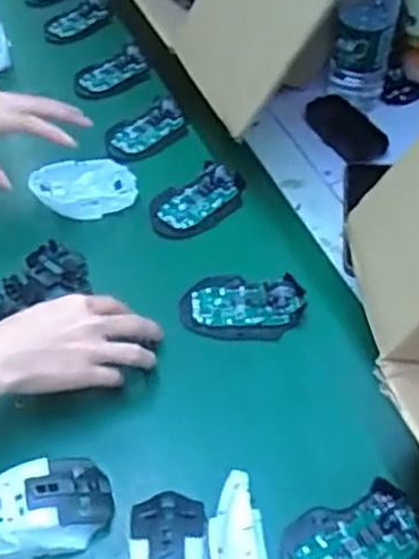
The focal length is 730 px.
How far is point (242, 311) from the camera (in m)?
0.674
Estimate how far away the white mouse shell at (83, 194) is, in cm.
79.5
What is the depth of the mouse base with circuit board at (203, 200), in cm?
78.3
